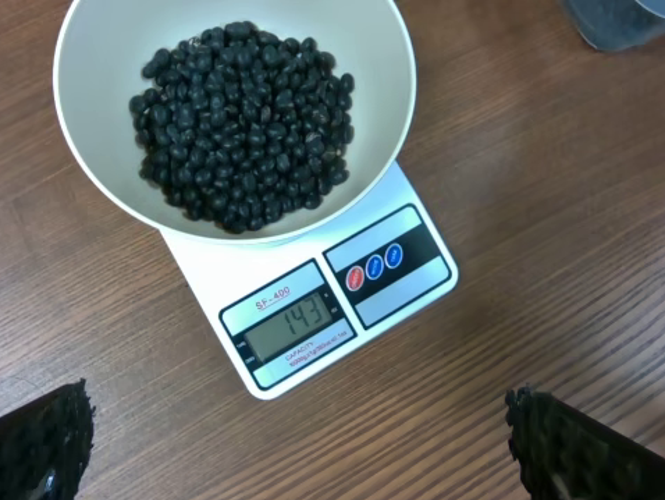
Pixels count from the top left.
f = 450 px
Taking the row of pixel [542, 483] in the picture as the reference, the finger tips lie above it.
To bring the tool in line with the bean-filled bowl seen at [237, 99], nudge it left.
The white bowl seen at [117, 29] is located 23.0 cm from the end effector's fingertips.
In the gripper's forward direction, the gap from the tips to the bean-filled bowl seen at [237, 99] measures 19.9 cm.
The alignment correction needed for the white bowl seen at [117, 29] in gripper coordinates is 10.2 cm to the left and 7.3 cm up.
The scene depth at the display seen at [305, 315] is 27.9 cm.
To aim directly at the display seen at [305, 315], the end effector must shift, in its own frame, down.
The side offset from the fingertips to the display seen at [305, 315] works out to 0.4 cm to the left.
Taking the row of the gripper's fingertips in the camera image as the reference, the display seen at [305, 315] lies above it.
